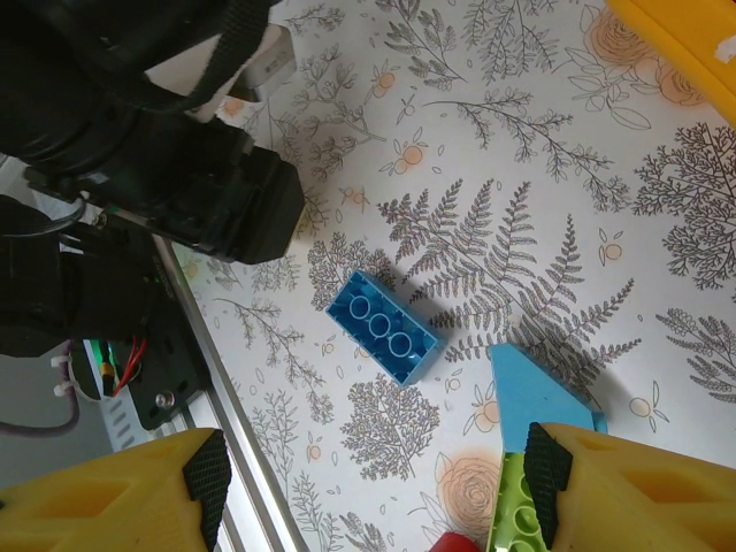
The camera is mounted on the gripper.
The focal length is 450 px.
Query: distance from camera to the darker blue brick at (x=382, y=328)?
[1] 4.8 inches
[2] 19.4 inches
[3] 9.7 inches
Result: 3
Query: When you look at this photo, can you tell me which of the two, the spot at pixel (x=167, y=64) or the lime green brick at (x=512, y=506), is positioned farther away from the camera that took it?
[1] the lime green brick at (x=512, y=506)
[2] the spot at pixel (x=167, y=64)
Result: 1
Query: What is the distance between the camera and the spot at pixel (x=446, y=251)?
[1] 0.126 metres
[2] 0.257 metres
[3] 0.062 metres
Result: 2
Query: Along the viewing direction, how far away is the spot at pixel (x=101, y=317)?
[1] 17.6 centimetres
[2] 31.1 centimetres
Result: 2
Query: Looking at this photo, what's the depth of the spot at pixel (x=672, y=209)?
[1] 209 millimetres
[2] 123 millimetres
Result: 1
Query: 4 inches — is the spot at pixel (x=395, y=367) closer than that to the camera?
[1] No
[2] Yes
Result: 1
